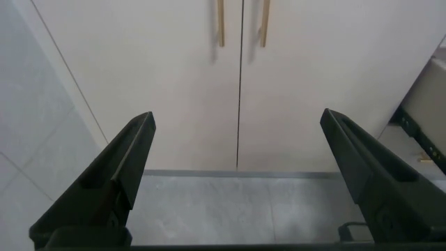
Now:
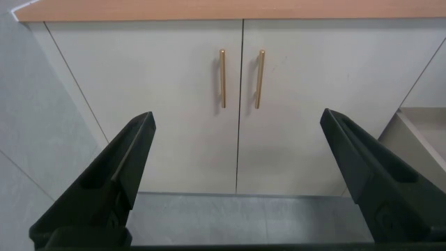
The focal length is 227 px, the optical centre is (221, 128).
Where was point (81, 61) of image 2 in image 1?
out of view
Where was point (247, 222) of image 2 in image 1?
[250, 204]
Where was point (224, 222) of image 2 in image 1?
[224, 205]
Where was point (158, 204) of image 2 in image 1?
[149, 185]
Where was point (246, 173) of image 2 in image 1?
[248, 144]
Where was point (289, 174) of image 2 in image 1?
[298, 145]
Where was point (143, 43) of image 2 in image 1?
out of view
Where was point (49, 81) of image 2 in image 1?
out of view
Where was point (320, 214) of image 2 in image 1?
[332, 196]
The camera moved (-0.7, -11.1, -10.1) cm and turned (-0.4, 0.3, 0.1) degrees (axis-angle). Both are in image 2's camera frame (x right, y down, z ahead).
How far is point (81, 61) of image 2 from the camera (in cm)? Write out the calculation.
Same point in image 1: out of view, so can't triangulate
Estimated depth ≈ 48.9 cm
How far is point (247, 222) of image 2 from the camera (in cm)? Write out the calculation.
Same point in image 1: (250, 204)
Lens distortion: small
Without the rotation = (250, 204) rotated by (0.4, -0.3, -0.1) degrees = (249, 202)
Disparity in y = 202 − 222 = -20 px
Pixels from centre = 202 − 128 = 74 px
Depth = (focal length × move down − pixels from centre × move ahead) ÷ disparity = (227 × (-11.1) − 74 × (-10.1)) ÷ (-20) = (-2519.7 − (-747.4)) ÷ (-20) = -1772.3 ÷ (-20) = 88.6 cm
